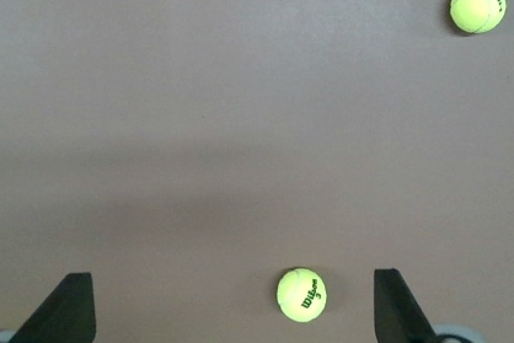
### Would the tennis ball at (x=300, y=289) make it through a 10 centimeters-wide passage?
Yes

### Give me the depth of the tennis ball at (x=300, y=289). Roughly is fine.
64 centimeters

